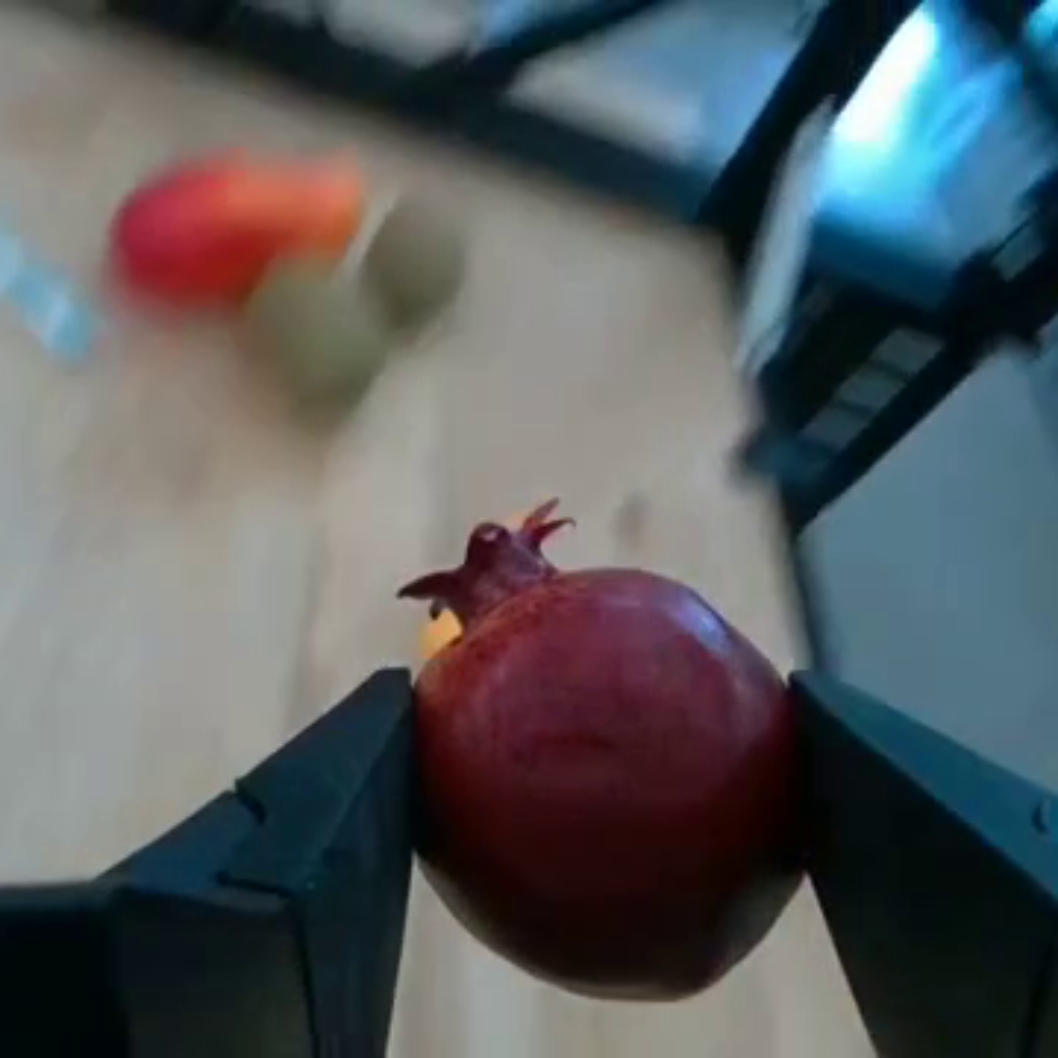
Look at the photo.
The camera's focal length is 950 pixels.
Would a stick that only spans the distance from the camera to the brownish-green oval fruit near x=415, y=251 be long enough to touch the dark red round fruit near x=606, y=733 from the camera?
yes
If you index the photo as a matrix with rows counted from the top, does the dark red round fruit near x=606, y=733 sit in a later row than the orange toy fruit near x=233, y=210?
yes
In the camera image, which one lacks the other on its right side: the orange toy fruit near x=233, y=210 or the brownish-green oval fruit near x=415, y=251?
the brownish-green oval fruit
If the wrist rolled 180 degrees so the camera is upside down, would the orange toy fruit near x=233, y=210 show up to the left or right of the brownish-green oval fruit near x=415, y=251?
right
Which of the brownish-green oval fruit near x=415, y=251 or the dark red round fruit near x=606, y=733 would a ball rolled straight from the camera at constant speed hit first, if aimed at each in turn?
the dark red round fruit
